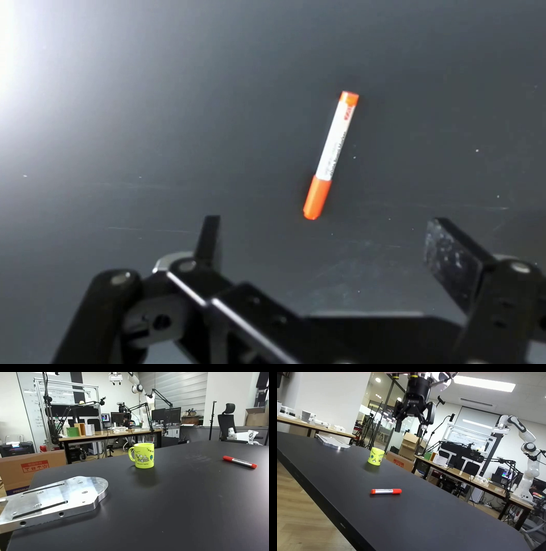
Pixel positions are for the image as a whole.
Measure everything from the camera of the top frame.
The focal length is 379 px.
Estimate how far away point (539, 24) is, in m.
0.334
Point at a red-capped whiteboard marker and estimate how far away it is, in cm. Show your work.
Pixel: (332, 150)
Edges: (309, 219), (351, 92)
Size in pixels = √((351 - 309)² + (219 - 92)²) = 134 px
Actual size ≈ 14.5 cm
Distance = focal length × actual size / size in pixels = 379 × 14.5 / 134 = 41.0 cm
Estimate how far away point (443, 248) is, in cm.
14.6
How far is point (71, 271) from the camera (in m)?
0.503
